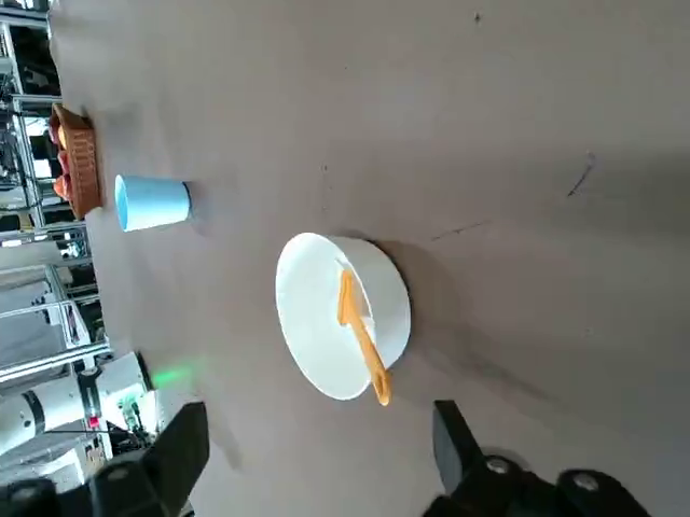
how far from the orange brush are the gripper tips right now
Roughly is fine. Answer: ~0.15 m
